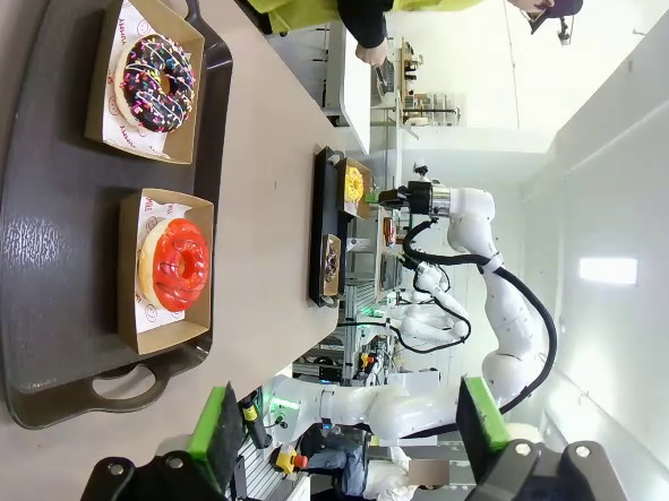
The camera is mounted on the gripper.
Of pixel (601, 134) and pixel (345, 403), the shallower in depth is pixel (345, 403).
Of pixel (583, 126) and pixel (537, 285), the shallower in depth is pixel (583, 126).
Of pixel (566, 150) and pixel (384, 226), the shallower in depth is pixel (384, 226).
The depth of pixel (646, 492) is 162 centimeters.
